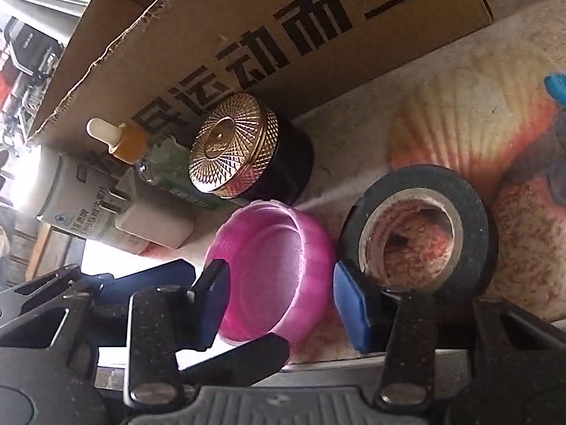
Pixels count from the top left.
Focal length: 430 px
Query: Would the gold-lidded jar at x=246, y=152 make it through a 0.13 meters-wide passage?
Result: yes
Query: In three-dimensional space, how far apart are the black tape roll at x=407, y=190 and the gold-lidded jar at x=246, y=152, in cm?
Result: 8.0 centimeters
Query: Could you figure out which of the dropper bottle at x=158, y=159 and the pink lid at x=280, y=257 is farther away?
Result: the dropper bottle
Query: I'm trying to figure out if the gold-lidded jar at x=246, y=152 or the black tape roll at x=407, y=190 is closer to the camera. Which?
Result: the black tape roll
